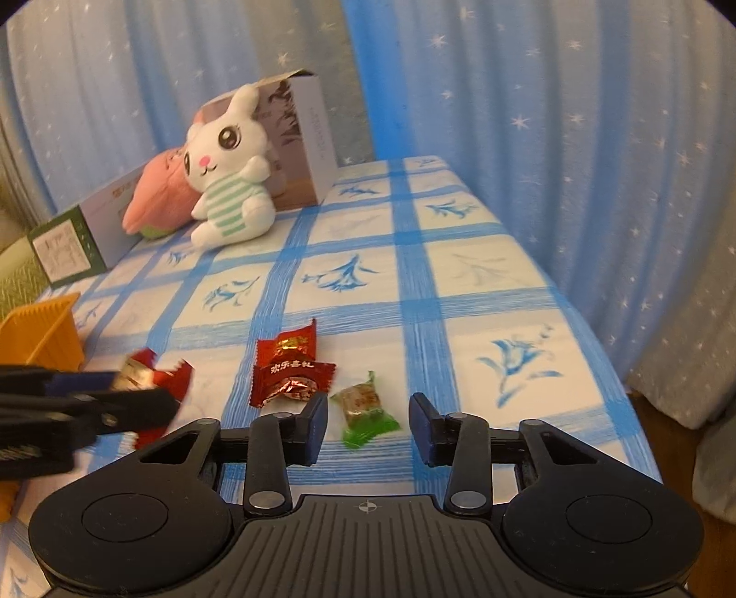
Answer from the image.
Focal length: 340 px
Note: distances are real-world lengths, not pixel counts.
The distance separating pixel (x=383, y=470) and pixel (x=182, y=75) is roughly 817 millimetres.
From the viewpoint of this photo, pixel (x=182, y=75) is 527 millimetres away.
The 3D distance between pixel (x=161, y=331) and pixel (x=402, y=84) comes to 547 millimetres.
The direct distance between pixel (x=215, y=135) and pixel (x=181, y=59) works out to 454 millimetres.
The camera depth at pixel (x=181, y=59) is 500 millimetres.
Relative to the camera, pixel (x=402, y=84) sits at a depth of 508 millimetres.
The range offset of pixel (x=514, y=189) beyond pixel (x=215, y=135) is 232 millimetres.
